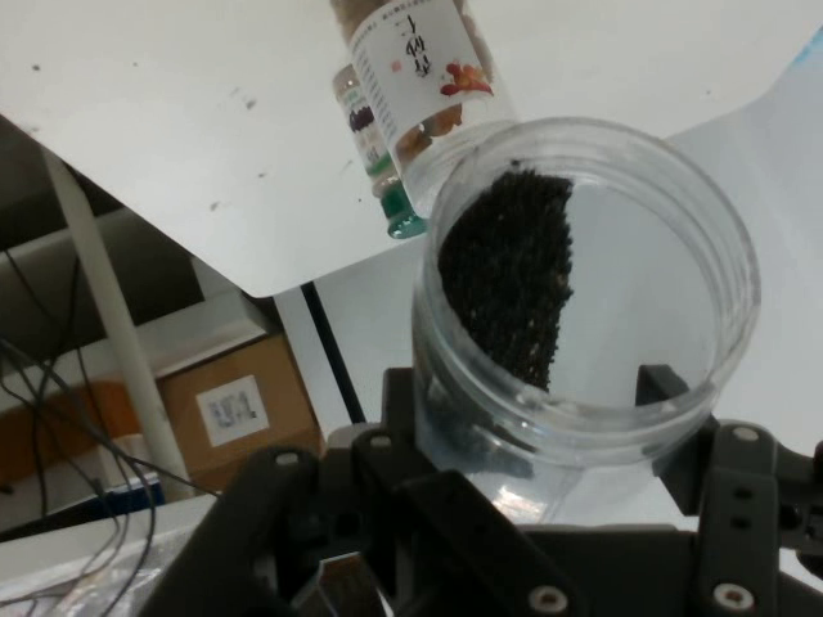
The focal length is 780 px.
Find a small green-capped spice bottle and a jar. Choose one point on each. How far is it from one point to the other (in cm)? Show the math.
Small green-capped spice bottle: at (387, 187), depth: about 44.8 cm
Jar: at (421, 58), depth: about 35.3 cm
Difference in the image plane: about 4.7 cm
Depth difference = 44.8 - 35.3 = 9.5 cm
Distance = sqrt(difference in the image plane^2 + depth difference^2) = sqrt(4.7^2 + 9.5^2) = 10.6 cm
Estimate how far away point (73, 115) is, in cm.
40.1
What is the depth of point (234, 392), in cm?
134.0
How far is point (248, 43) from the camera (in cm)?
40.1
